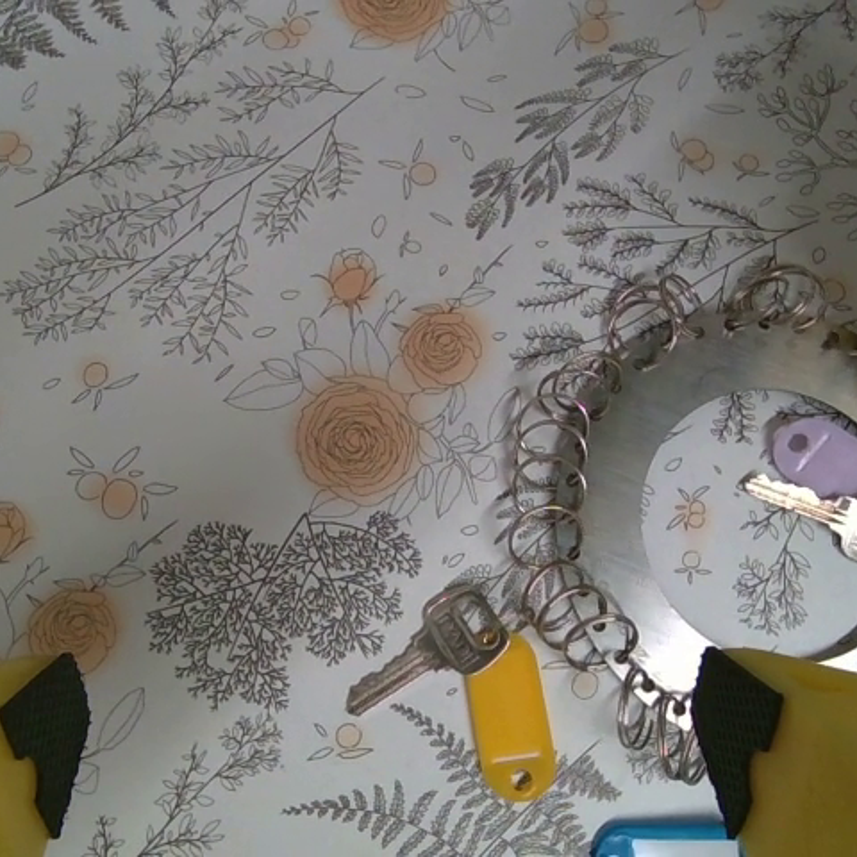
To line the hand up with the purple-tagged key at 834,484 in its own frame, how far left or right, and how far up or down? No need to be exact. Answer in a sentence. Move 15 cm to the right and 4 cm down.
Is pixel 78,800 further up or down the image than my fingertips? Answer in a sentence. Pixel 78,800 is further down in the image.
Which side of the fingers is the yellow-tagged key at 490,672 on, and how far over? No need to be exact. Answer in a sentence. That's 3 cm to the right.
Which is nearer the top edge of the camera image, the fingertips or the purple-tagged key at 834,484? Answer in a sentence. The purple-tagged key at 834,484 is nearer the top of the camera image than the fingertips.
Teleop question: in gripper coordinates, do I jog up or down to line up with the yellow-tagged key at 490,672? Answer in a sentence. Shift down.
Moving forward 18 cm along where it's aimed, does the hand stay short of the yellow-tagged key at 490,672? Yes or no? no
